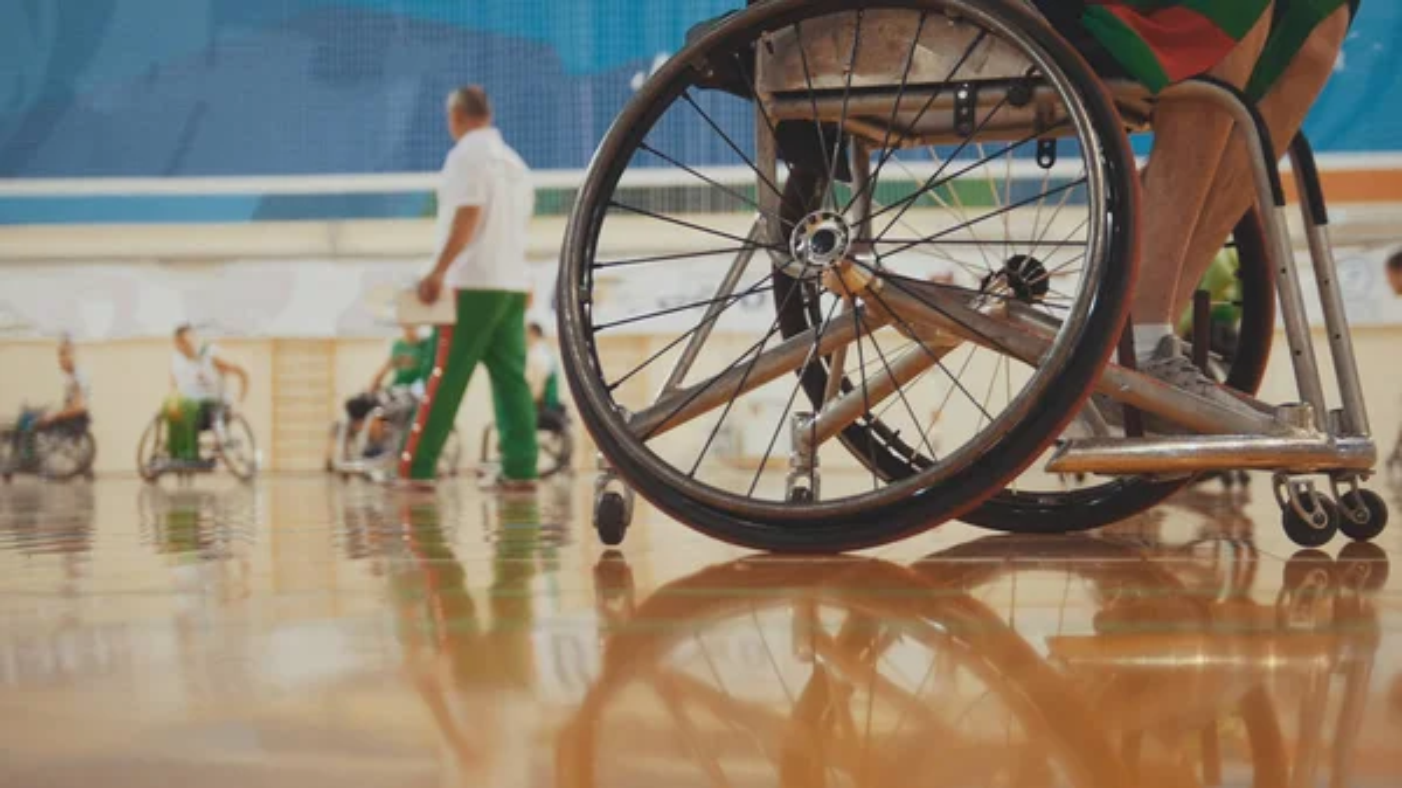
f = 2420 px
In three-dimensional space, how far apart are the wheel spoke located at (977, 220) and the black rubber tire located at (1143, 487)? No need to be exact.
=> Roughly 2 ft.
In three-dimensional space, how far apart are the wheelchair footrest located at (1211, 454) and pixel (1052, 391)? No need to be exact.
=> Roughly 1 ft.
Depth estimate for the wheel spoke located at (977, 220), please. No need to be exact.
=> Roughly 9 ft.
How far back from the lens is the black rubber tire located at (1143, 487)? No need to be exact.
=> Roughly 10 ft.
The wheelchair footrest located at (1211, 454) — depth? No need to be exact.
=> Roughly 9 ft.
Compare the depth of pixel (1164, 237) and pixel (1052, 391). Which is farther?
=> Pixel (1164, 237).
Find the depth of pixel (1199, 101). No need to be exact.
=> Roughly 9 ft.
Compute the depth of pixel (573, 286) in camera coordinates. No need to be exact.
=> Roughly 9 ft.
